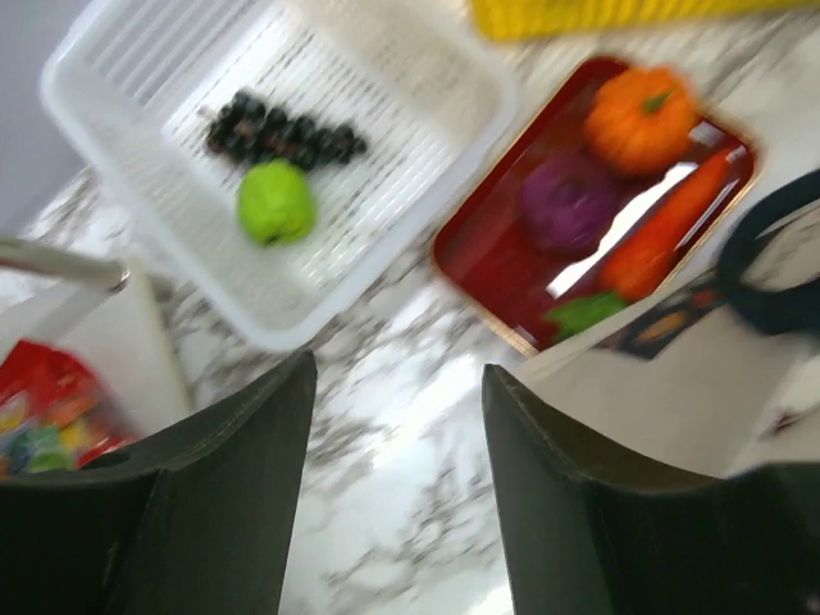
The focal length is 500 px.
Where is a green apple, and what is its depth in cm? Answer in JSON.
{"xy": [274, 203], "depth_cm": 40.2}
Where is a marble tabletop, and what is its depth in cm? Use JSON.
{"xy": [385, 385], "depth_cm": 43.9}
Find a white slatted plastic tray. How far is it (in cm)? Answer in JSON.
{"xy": [385, 90], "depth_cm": 46.5}
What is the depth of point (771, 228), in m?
0.244
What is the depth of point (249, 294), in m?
0.393
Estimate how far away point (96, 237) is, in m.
0.524
